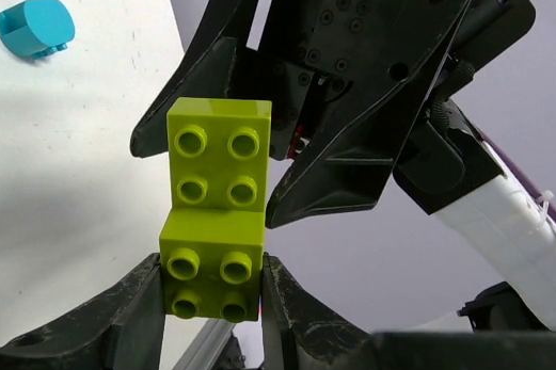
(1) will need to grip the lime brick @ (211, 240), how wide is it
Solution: 29mm
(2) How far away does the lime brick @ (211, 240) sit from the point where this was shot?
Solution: 123mm
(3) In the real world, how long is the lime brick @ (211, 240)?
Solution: 70mm
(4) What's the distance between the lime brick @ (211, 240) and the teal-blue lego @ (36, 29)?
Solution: 305mm
